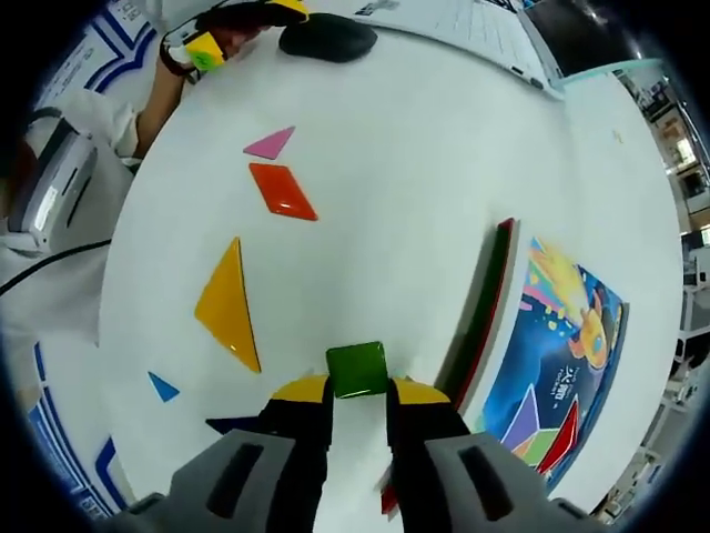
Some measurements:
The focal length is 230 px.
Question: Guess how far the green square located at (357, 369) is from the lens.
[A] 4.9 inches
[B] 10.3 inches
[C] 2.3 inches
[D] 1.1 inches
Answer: A

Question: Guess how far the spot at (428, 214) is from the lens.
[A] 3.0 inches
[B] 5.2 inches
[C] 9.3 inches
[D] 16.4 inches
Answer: B

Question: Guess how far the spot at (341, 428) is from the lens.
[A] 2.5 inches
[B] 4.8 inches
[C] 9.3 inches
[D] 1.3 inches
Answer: B

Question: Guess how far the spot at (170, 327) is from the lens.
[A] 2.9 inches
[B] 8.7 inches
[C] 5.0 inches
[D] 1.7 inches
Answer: C

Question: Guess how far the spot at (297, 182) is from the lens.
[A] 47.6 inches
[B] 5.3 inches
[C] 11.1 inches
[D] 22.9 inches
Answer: B

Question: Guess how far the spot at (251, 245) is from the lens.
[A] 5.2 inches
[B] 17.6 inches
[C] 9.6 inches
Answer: A

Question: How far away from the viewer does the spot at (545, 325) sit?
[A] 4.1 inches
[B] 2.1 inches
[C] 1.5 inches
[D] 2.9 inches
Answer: A

